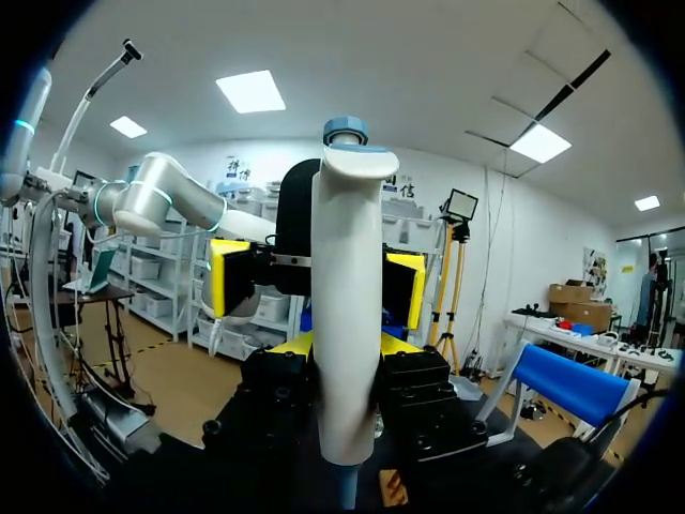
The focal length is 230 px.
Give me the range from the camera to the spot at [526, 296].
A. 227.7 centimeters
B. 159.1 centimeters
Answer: A
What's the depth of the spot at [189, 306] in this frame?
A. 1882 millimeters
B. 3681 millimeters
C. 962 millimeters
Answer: A
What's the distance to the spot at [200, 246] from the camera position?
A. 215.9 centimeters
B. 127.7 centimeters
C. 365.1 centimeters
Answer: A
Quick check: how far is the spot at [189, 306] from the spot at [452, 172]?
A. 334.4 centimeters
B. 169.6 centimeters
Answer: A
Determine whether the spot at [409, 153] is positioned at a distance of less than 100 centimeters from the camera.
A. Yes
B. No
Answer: B
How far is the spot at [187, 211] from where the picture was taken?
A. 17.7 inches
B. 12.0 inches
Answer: A
